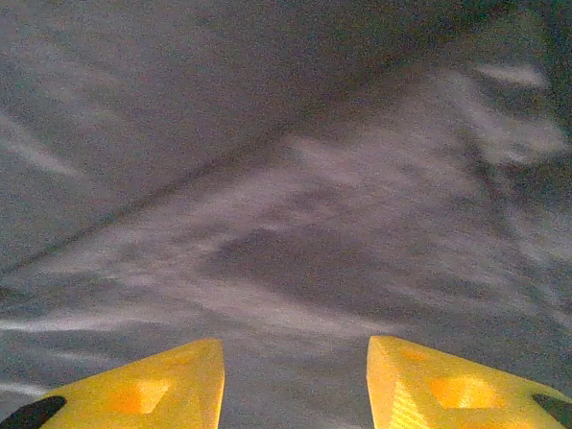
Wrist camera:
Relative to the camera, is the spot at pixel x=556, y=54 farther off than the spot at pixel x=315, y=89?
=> No.
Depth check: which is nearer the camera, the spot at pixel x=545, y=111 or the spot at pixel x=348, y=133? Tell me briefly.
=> I'd say the spot at pixel x=545, y=111.
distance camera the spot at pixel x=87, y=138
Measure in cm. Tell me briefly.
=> It's about 19.3 cm away.
